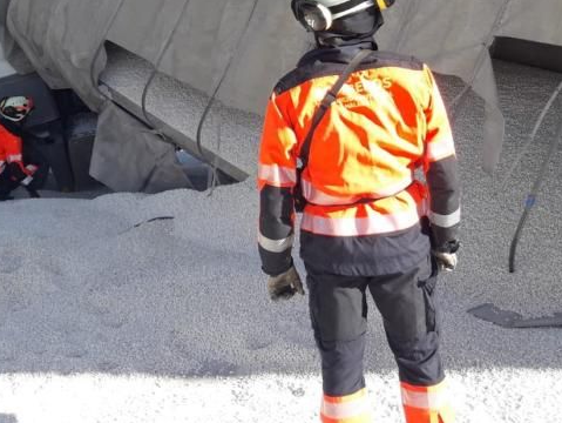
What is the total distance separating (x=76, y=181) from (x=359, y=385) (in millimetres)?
5669

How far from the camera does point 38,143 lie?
7.75 meters

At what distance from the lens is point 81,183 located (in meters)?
7.93

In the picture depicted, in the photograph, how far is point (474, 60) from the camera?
15.3ft

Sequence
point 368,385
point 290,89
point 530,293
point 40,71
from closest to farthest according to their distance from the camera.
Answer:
point 290,89 → point 368,385 → point 530,293 → point 40,71

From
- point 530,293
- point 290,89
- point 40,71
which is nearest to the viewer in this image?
point 290,89

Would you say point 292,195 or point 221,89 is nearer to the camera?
point 292,195

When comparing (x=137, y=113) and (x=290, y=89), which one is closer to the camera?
(x=290, y=89)

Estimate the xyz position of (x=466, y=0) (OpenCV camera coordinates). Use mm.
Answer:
(1044, -1187, 4746)

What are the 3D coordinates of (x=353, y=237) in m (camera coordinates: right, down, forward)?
(0.22, 0.08, 2.60)

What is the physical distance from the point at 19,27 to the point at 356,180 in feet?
18.6

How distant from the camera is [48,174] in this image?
7.89 meters

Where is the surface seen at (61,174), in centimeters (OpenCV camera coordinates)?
(-208, -35, 790)

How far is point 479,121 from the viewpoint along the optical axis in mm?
5391

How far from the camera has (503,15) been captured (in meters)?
4.58

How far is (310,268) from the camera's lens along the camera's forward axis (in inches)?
106

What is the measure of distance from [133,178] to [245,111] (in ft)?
5.10

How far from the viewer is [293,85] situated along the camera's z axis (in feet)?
8.50

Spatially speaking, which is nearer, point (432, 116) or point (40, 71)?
point (432, 116)

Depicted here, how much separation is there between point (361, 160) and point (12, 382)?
218 cm

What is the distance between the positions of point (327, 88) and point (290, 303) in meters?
2.05

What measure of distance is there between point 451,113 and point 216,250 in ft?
5.54

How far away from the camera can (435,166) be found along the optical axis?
8.84ft
